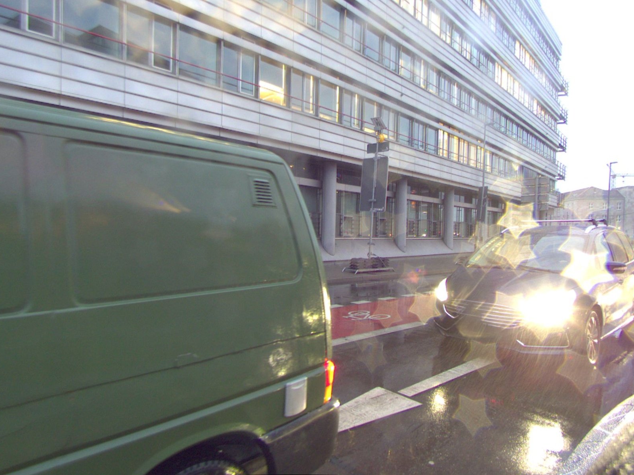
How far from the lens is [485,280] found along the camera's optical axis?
5.18 meters

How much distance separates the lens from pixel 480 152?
27.8 metres

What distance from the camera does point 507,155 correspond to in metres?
32.2

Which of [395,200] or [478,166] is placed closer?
[395,200]

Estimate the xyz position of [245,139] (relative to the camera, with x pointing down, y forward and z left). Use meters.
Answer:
(-0.43, 1.79, 0.33)

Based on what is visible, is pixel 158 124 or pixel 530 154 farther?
pixel 530 154

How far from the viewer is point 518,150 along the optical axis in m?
33.5

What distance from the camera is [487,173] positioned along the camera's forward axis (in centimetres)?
2758

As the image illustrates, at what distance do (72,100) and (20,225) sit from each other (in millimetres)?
496

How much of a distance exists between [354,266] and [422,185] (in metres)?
11.7

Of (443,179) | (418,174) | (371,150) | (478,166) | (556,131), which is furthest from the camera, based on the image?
(556,131)

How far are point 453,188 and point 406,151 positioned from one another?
6.93 m

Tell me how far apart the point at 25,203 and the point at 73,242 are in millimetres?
219

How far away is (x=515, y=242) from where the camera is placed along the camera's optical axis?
714cm

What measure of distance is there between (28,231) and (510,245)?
7429 millimetres

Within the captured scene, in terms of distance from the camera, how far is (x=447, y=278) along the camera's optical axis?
5818 mm

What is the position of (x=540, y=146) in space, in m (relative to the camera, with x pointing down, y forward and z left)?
(-8.38, 38.88, -21.24)

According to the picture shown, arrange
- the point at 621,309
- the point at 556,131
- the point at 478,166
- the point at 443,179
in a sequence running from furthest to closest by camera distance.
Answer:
the point at 556,131 > the point at 478,166 > the point at 443,179 > the point at 621,309

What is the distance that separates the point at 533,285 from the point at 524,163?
3489 centimetres

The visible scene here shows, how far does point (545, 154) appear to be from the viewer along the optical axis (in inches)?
1568

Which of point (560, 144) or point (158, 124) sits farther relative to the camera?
point (560, 144)

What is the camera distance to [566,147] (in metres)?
48.9

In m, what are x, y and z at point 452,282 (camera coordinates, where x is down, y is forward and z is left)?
(0.59, 5.53, -1.84)
